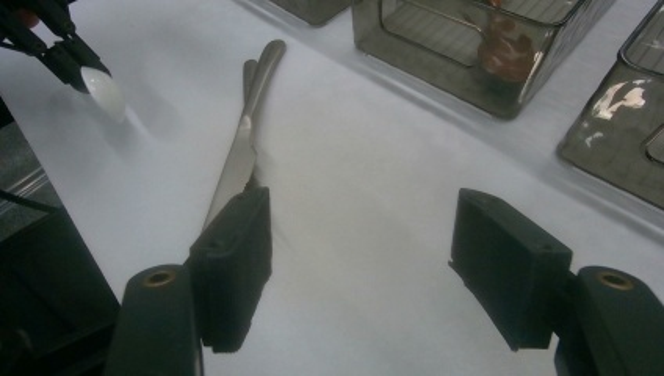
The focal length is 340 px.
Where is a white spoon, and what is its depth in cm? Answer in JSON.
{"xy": [104, 91], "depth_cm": 26.7}
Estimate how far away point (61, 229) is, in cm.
26.3
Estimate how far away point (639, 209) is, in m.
0.200
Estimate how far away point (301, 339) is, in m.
0.187
